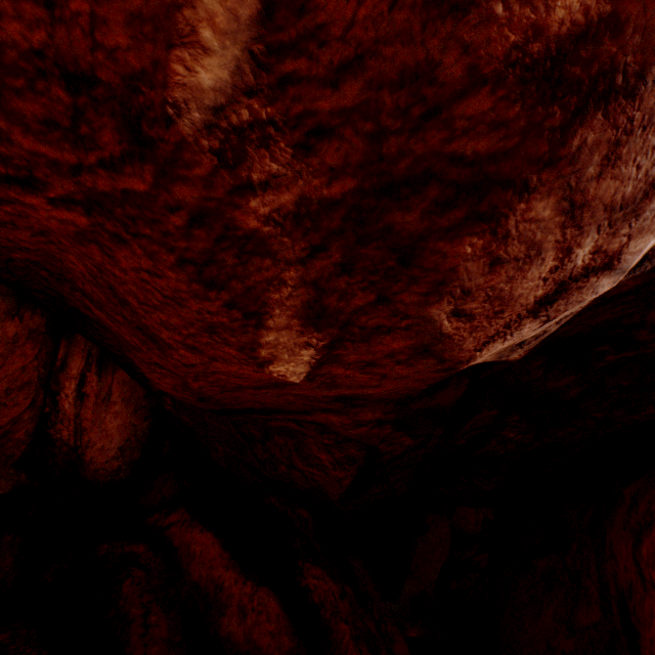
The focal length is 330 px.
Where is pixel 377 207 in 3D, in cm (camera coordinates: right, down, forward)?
(32, -78, 211)

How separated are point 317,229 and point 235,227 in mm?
515

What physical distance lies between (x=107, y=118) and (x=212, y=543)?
5.74 meters

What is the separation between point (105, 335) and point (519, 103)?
666 centimetres

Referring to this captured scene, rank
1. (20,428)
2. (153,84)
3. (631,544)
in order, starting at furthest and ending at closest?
(20,428) > (631,544) > (153,84)

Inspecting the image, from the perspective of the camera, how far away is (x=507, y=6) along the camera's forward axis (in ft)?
4.87

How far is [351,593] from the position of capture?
5.16m

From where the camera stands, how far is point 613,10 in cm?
157

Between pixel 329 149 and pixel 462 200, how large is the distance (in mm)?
908

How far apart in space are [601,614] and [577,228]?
235 inches

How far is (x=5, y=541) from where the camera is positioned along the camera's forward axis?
511 centimetres

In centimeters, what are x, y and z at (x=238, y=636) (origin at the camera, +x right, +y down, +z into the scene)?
(-111, 388, 411)

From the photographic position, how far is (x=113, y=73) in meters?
1.51

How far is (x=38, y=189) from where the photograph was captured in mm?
2096

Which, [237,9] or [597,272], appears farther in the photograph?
[597,272]

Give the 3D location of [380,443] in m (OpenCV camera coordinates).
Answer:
(0.77, 1.69, 4.78)

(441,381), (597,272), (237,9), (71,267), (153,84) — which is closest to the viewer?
(237,9)

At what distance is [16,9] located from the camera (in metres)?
1.42

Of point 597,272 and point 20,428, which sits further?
point 20,428

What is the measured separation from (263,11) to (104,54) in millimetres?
735

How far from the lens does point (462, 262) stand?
93.0 inches

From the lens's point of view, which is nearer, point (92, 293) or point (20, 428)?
point (92, 293)

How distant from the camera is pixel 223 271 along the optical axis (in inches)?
89.4
